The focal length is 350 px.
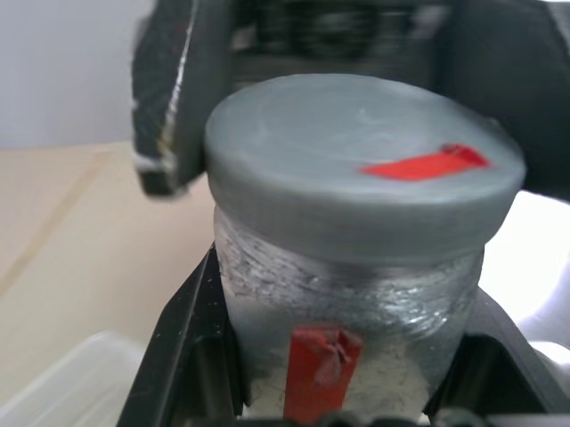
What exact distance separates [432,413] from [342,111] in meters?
0.059

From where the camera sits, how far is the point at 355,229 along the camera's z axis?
0.048 metres

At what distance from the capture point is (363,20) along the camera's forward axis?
7.9 centimetres

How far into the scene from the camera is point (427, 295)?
5.3 centimetres

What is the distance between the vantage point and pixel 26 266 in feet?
1.164

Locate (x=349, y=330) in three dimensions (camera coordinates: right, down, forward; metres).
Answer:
(0.010, 0.018, 0.053)

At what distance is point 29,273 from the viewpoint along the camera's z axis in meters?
0.345

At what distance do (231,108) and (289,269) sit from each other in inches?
1.12

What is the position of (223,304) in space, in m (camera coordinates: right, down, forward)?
(-0.012, 0.017, 0.065)

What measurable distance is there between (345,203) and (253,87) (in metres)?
0.031

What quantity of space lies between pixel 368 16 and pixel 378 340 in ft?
0.227

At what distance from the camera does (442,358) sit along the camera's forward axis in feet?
0.197

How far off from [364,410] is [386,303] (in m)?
0.024

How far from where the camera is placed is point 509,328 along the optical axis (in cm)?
6.2

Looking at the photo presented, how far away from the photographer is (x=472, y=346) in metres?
0.061

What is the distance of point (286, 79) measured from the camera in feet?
0.219

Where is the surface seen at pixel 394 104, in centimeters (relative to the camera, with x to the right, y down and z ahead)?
(1.9, -1.9, 6.1)
